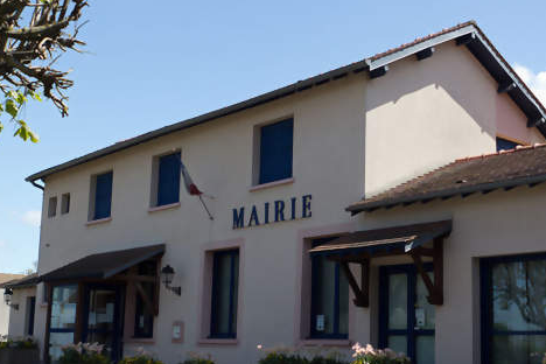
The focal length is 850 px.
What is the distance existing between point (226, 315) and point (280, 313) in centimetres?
226

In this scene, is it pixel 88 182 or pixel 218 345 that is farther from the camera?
pixel 88 182

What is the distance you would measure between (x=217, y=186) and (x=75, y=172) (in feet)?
24.4

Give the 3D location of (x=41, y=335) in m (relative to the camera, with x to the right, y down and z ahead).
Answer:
(-6.76, 4.48, 24.63)

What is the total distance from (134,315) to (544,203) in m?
11.5

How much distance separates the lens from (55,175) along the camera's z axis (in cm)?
2574

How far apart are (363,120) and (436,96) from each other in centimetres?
239

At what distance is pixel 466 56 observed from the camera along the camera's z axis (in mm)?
18159

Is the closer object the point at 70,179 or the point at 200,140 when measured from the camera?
the point at 200,140

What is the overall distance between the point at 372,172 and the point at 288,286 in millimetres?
2822

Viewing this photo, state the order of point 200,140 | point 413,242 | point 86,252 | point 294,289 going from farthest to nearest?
point 86,252, point 200,140, point 294,289, point 413,242

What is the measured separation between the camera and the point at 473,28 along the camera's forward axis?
58.0 ft

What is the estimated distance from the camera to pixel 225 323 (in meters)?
18.4

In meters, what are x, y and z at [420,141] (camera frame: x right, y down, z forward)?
(2.92, -0.79, 16.78)

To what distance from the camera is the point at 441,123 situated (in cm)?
1732

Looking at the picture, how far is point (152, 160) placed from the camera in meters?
21.2

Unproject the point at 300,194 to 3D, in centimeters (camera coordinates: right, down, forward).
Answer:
(54, 24, 1663)

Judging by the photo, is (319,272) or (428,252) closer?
(428,252)

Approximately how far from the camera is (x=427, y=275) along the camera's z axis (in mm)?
13506

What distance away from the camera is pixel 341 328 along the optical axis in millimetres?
15685

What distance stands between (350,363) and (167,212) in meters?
7.76

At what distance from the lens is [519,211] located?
13.0 meters

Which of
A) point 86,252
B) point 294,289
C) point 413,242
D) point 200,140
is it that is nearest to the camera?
point 413,242
